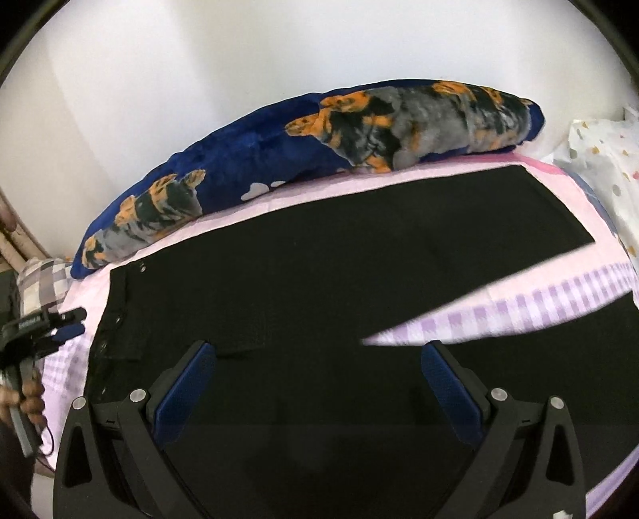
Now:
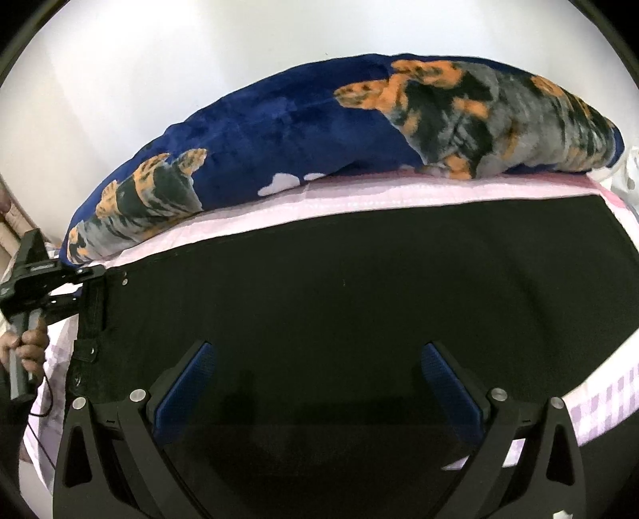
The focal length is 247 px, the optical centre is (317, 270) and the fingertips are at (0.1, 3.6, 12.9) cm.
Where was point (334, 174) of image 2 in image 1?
[292, 181]
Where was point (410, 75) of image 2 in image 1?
[332, 107]
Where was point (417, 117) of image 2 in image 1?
[339, 135]
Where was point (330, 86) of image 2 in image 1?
[283, 122]
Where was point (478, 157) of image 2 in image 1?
[391, 154]
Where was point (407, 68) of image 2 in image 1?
[331, 102]
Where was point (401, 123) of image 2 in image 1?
[328, 141]
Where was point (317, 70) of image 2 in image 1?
[274, 109]
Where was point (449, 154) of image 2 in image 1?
[367, 156]
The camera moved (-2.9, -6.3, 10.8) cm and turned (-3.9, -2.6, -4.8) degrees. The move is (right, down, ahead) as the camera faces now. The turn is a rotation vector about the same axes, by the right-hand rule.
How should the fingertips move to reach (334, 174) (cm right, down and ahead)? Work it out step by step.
Same point in image 1: (292, 181)
Lens distortion: too large to triangulate
Depth by eye ≈ 24.1 cm
Right of the camera ≈ 1.7 cm
Down from the camera ≈ -9.9 cm
From the fingertips = (right, down, depth) - fingertips = (1.7, -9.9, 24.1) - (0.1, 3.6, 12.9) = (1.6, -13.5, 11.2) cm
Between the fingers? no
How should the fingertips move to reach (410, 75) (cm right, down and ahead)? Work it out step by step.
Same point in image 1: (332, 107)
Lens distortion: too large to triangulate
Depth by eye ≈ 15.0 cm
Right of the camera ≈ 8.0 cm
Down from the camera ≈ -16.7 cm
From the fingertips = (right, down, depth) - fingertips = (8.0, -16.7, 15.0) - (0.1, 3.6, 12.9) = (7.9, -20.3, 2.1) cm
Between the fingers? no
